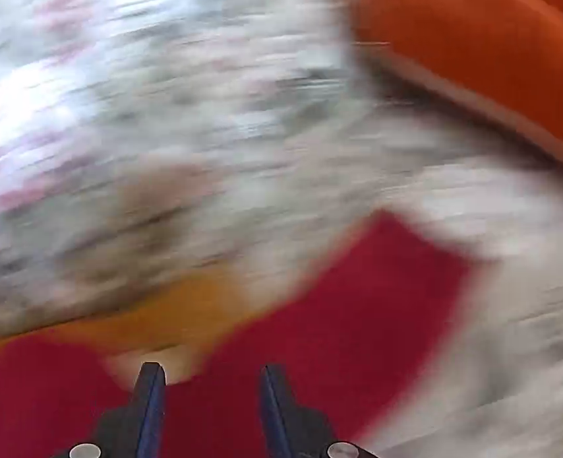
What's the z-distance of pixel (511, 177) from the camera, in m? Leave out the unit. 0.229
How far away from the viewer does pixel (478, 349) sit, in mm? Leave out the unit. 170
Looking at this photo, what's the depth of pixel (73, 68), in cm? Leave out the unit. 28.6
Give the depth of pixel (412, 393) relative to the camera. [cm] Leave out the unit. 17.2
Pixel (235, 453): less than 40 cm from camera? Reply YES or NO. YES
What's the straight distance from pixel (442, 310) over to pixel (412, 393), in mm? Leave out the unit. 45
